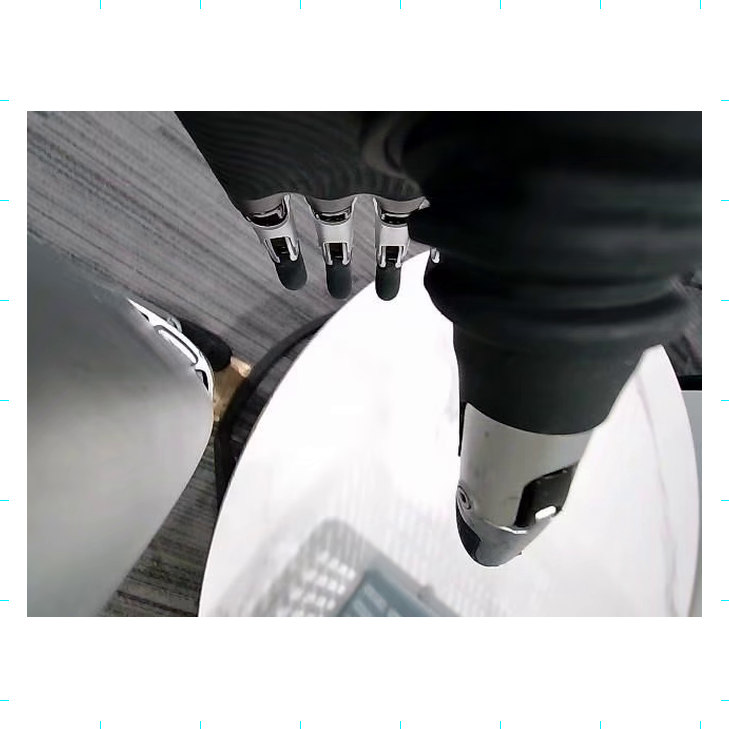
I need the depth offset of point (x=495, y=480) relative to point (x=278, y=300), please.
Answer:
-52.3cm
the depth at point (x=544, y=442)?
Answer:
6.8cm
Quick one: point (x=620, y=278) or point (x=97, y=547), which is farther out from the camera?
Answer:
point (x=97, y=547)
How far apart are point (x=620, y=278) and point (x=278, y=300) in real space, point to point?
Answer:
60.7cm
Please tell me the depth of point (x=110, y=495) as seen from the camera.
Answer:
13.4cm
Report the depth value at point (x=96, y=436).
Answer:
12.9cm
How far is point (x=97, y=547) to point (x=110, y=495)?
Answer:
2.2cm
